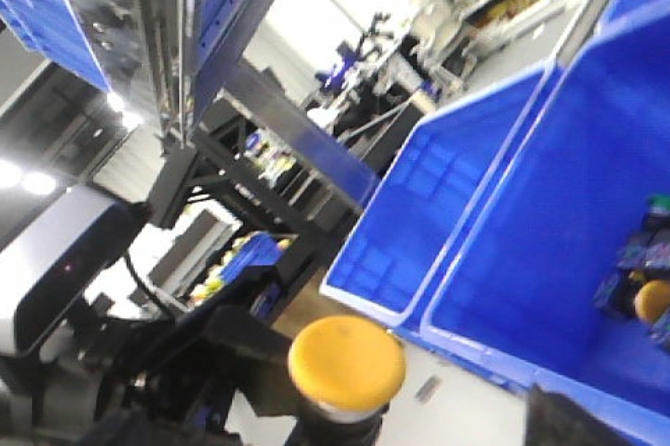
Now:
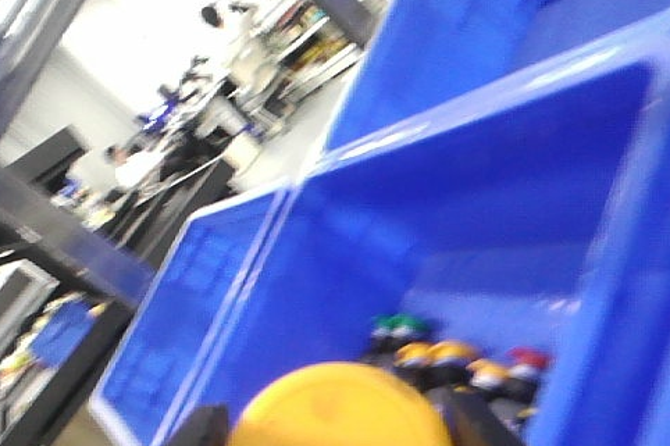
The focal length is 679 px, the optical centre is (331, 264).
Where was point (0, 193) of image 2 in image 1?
[249, 91]
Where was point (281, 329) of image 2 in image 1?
[548, 200]
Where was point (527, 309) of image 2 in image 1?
out of view
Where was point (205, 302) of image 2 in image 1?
[425, 208]
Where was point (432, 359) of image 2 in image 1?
out of view
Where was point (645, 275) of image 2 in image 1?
out of view
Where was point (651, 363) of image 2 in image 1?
out of view
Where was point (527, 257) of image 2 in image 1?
out of view
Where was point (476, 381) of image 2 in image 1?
out of view
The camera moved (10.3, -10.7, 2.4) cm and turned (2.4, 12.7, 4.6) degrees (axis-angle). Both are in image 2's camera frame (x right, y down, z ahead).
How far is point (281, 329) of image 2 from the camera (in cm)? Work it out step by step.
Same point in image 1: (548, 200)
Lens distortion: small
Corrected for the turn = (548, 200) rotated by (-2.4, -12.7, -4.6) degrees = (386, 220)
Disparity in y = 220 - 329 = -109 px
Pixels from centre = 220 - 264 = -44 px
Depth = (focal length * move down - pixels from centre * move ahead) / disparity = (679 * (-10.7) - (-44) * 2.4) / (-109) = (-7265.3 - (-105.6)) / (-109) = -7159.7 / (-109) = 65.7 cm
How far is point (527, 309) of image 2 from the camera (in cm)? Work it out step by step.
Same point in image 1: out of view, so can't triangulate
Estimated depth ≈ 51.6 cm
